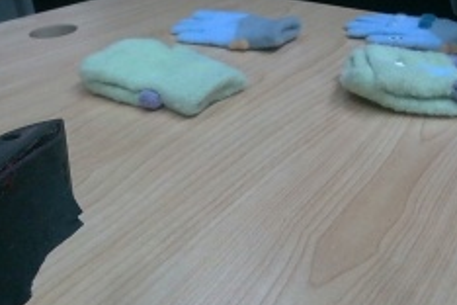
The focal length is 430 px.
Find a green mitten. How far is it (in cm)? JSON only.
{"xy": [151, 75], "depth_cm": 29.6}
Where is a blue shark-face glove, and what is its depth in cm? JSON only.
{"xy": [227, 30], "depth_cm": 40.7}
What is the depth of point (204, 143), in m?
0.25
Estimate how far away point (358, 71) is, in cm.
28.6
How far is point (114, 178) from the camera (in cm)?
22.3
